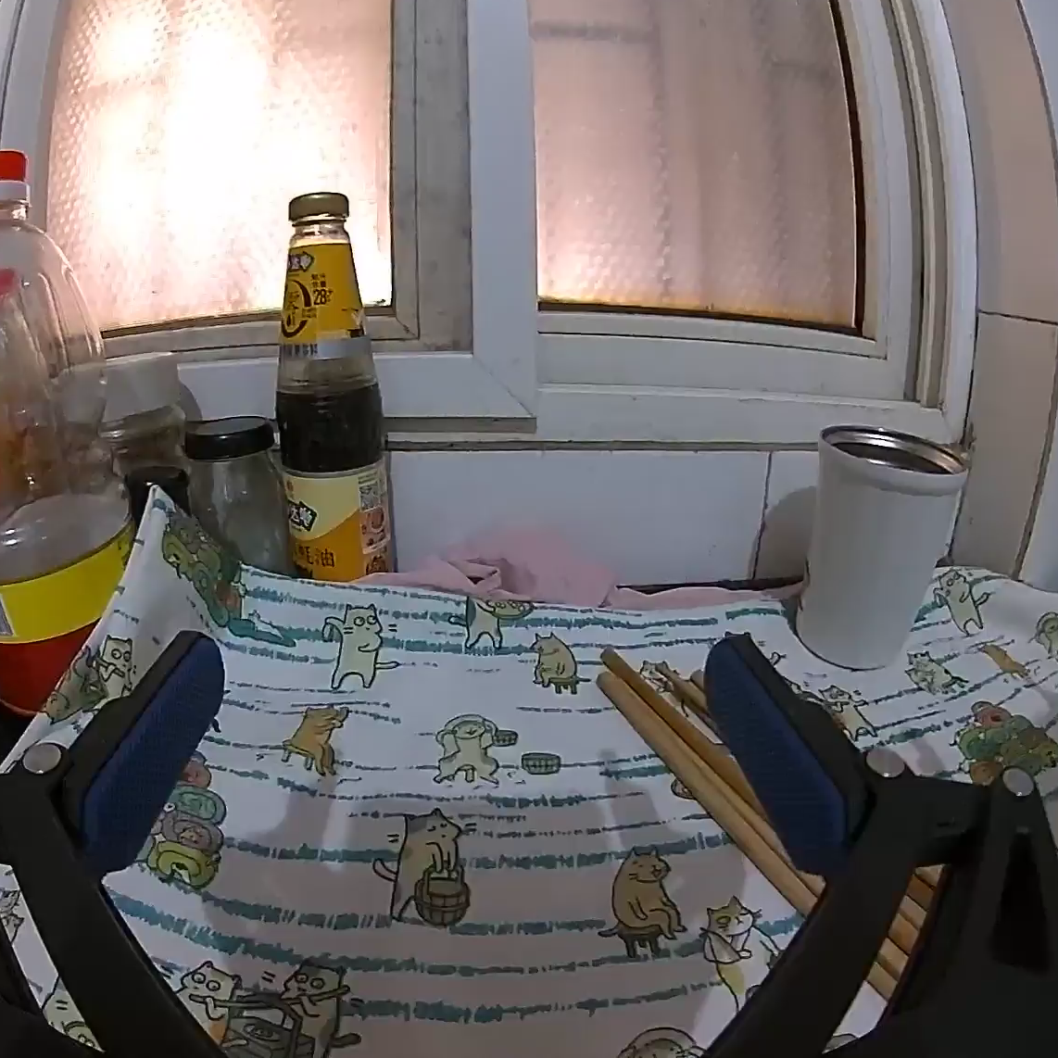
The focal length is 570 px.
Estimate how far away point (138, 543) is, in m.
0.235
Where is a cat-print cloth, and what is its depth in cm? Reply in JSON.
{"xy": [418, 838], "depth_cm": 17.7}
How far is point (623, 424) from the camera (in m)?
0.352
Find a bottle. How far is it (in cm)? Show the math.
Location: (331, 420)
Edge pixels: (276, 393), (377, 382)
Span in pixels = sqrt((377 - 276)^2 + (393 - 382)^2) = 102 px
Physical span: about 5.5 cm
Depth = focal length * physical span / span in pixels = 570 * 5.5 / 102 = 30.7 cm
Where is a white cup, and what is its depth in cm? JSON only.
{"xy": [887, 486], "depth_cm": 21.0}
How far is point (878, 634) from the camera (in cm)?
23.3
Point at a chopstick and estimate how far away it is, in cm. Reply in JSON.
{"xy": [706, 787], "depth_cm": 18.9}
